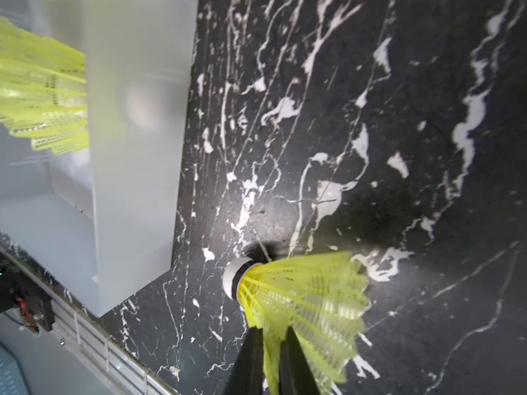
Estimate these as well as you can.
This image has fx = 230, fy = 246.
In the end effector's own frame, reaching the neon yellow-green plastic shuttlecock at x=17, y=79 takes a move of 131 mm left, 88 mm up and 70 mm forward.
